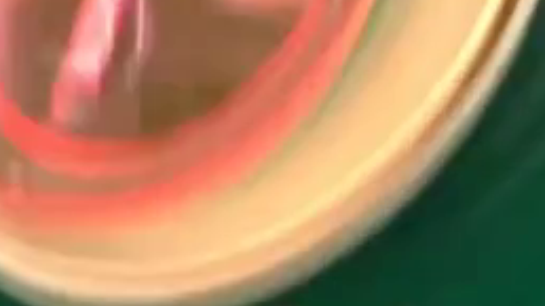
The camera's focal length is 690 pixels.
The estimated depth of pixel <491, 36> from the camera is 14.4 cm.
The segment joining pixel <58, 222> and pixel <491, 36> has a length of 11.0 cm.
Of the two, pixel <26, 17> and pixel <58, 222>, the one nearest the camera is pixel <58, 222>.
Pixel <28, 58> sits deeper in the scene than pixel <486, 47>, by 5.7 cm.
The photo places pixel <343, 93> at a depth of 15.5 cm.
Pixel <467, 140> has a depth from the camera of 14.7 cm.
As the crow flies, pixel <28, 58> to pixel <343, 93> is 9.8 cm.
